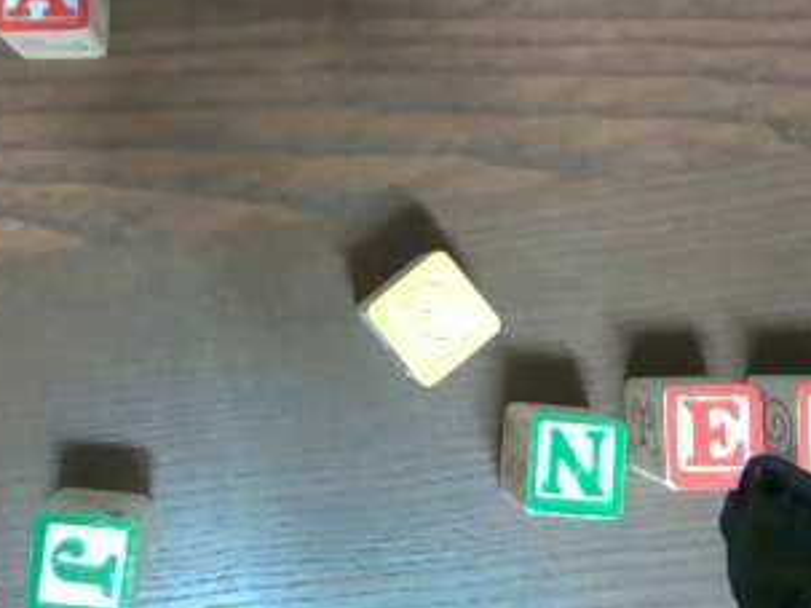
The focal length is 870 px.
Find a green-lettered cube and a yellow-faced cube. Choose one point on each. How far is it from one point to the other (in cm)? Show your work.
Green-lettered cube: pixel (84, 563), depth ≈ 24.8 cm
Yellow-faced cube: pixel (429, 317), depth ≈ 26.0 cm
Gap across the image ≈ 12.2 cm
Depth gap = 26.0 − 24.8 = 1.2 cm
Distance = √(gap across the image² + depth gap²) = √(12.2² + 1.2²) = 12.3 cm
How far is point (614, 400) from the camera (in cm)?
29.1
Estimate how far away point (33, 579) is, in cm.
24.7
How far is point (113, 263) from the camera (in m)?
0.288
